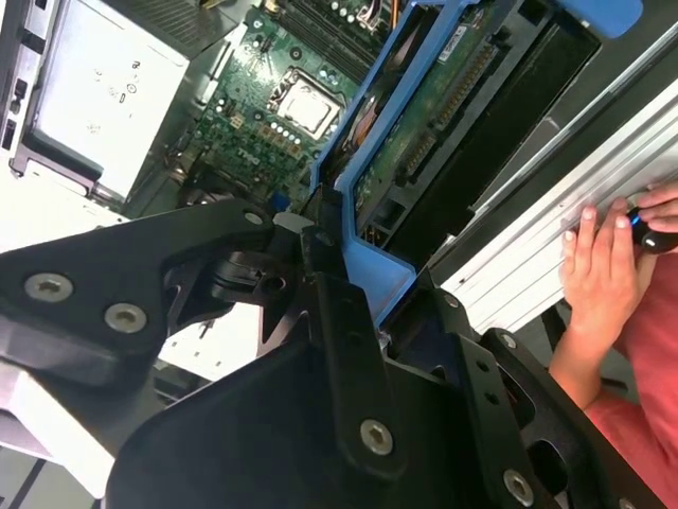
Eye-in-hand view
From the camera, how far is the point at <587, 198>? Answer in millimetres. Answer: 511 millimetres
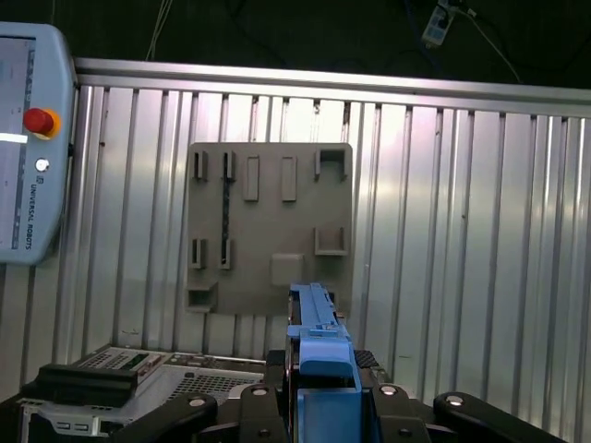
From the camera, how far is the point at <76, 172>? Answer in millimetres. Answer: 481 millimetres
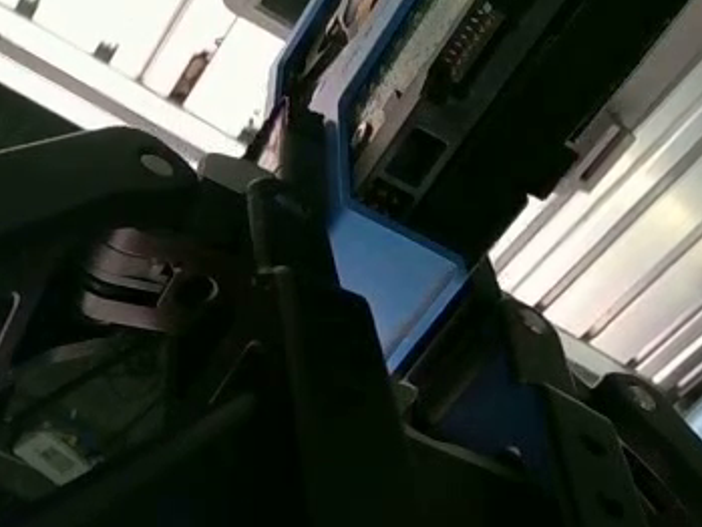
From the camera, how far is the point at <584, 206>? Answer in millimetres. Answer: 438 millimetres
